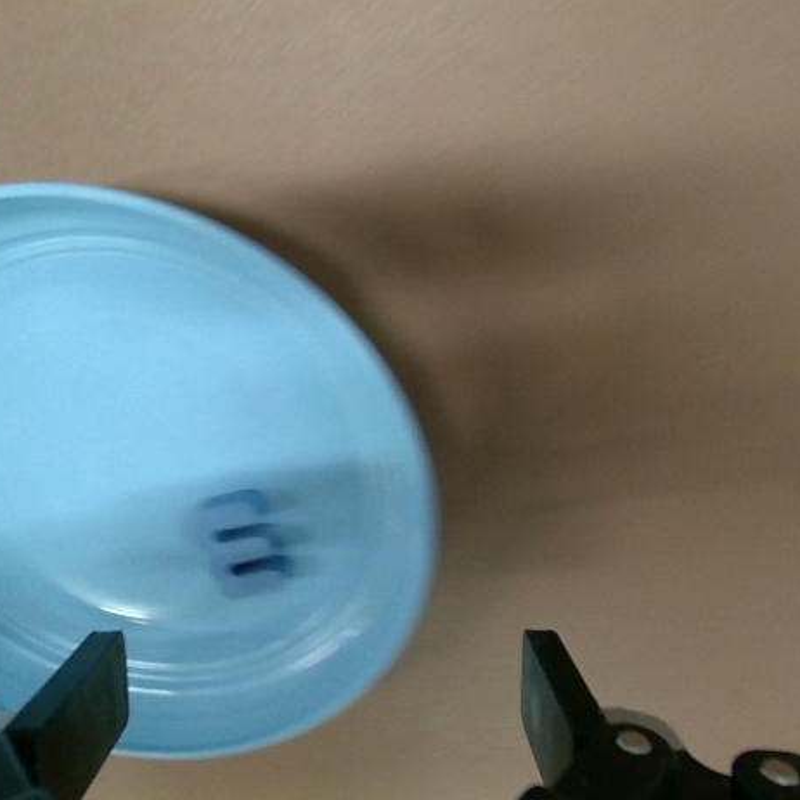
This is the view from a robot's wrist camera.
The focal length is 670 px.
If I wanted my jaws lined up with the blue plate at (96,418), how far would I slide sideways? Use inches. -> left 3
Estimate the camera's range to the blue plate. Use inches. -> 8
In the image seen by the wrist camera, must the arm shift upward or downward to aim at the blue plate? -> up
